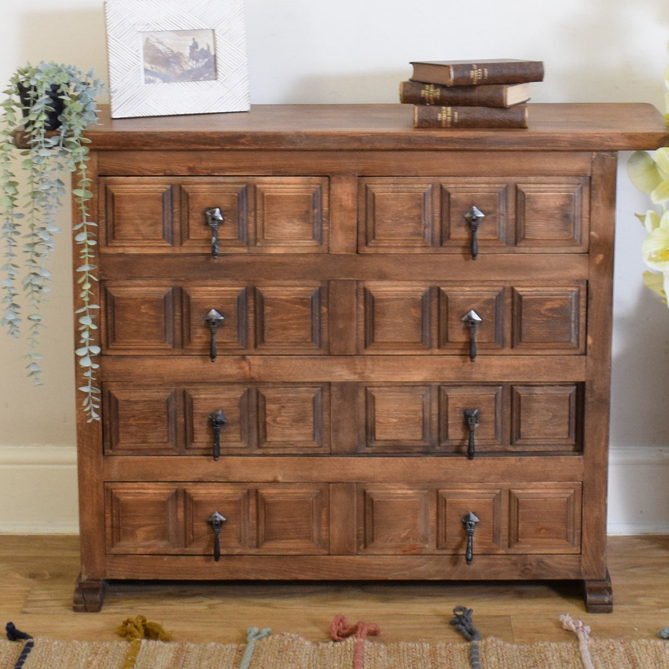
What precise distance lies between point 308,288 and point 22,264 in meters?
0.76

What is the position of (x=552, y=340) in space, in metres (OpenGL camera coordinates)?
(0.42, -0.01, -2.03)

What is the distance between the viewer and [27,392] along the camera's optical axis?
2.51 m

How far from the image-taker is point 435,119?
196cm

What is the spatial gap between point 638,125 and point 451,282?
1.48 feet

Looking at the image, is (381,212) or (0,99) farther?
(0,99)

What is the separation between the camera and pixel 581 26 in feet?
7.53

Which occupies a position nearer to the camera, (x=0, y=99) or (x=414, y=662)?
(x=414, y=662)

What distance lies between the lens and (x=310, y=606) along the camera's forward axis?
2.19 metres

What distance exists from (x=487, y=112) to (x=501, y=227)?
0.69ft

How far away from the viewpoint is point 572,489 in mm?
2104

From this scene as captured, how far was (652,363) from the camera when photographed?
2468mm

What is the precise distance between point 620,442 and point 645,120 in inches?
32.6

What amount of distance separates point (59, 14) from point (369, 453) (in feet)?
3.80

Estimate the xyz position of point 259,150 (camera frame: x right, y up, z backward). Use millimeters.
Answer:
(-137, 336, -1943)

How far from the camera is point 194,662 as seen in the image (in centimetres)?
199

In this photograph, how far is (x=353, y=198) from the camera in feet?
6.46

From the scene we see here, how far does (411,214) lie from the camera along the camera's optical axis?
1.98m

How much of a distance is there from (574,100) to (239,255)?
33.8 inches

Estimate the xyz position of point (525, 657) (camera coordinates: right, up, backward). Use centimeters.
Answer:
(36, -61, -198)
